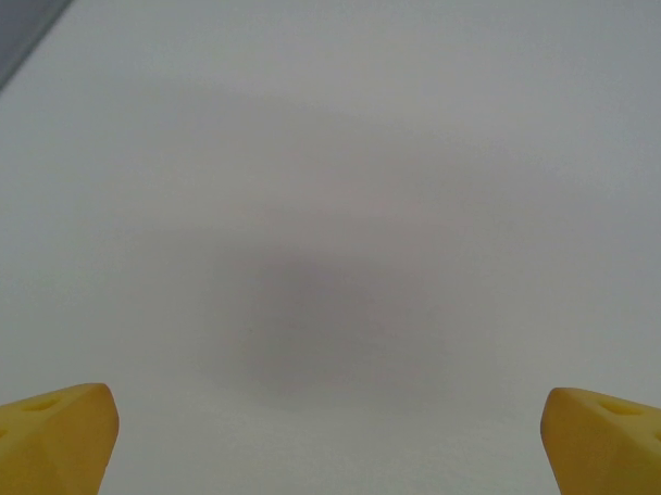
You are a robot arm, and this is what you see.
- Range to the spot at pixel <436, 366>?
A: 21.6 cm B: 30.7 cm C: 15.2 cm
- A
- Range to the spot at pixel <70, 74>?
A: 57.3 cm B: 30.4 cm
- B
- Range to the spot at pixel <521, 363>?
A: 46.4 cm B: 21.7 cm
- B
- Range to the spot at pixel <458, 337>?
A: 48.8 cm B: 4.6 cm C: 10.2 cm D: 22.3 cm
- D
